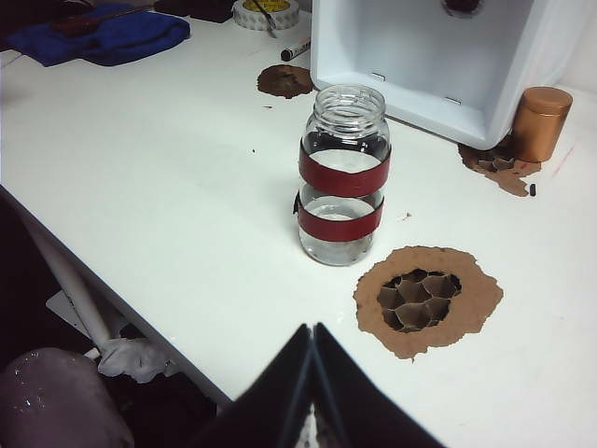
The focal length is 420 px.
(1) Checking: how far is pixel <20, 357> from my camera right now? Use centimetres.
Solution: I'd estimate 89.6 cm.
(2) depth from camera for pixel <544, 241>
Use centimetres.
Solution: Roughly 36.8 cm.
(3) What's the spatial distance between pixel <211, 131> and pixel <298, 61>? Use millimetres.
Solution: Estimated: 231 mm.
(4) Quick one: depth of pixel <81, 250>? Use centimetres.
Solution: 35.5 cm from the camera.
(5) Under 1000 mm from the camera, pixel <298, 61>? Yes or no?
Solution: Yes.
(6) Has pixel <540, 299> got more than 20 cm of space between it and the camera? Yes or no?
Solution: Yes.
